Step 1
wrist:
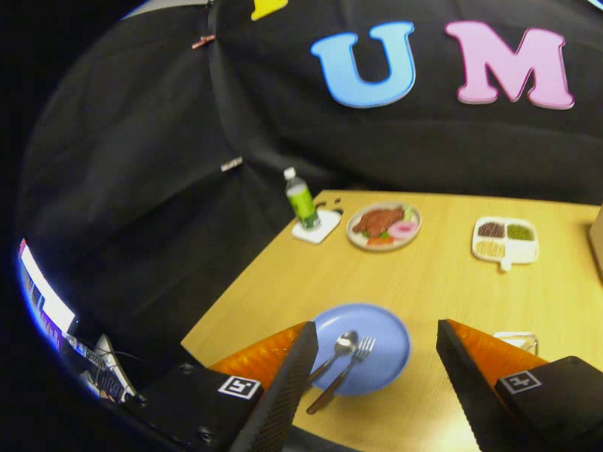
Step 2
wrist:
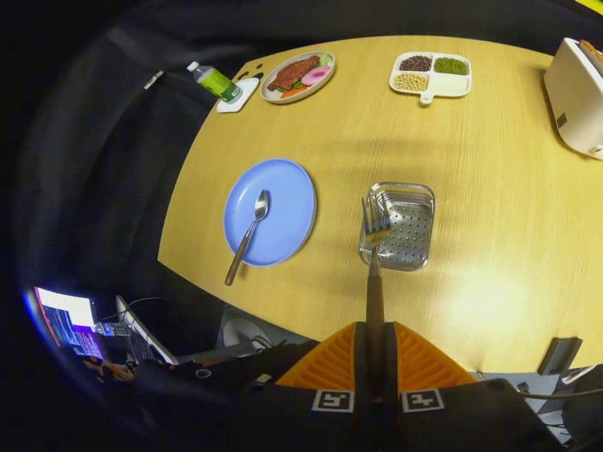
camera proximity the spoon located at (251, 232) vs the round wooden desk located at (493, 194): The round wooden desk.
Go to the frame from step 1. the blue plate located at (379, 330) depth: 15.3 inches.
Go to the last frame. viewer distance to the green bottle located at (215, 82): 21.1 inches.
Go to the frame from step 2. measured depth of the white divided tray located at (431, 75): 13.2 inches.
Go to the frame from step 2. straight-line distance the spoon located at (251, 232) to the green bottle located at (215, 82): 18.9 inches.
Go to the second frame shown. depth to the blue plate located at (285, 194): 17.2 inches.
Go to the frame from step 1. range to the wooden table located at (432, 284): 16.9 inches.
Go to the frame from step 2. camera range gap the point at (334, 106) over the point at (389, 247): 5.3 inches.
